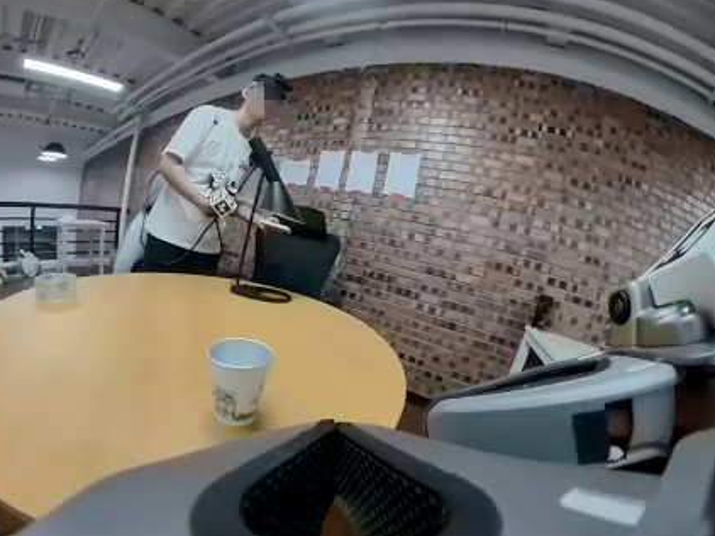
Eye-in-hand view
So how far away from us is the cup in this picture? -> roughly 26.5 cm
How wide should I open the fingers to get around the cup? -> roughly 6.0 cm
